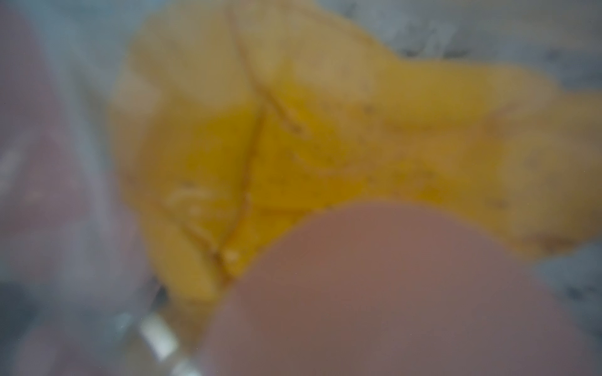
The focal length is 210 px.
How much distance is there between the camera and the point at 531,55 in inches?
2.07

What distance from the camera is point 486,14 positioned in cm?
5.6

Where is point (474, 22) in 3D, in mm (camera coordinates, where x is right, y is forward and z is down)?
(47, 57, -42)

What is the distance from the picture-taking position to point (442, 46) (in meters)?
0.062

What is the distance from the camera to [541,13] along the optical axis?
0.050 m

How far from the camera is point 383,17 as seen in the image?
0.069 meters

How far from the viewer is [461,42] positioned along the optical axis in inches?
2.34

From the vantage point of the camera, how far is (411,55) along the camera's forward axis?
0.219ft

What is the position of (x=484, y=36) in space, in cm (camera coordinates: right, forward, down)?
(4.9, 5.7, -3.8)

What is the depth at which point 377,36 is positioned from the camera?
0.072 m

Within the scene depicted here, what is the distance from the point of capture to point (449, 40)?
0.061 m

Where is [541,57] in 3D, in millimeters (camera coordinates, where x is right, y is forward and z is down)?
(59, 52, -30)
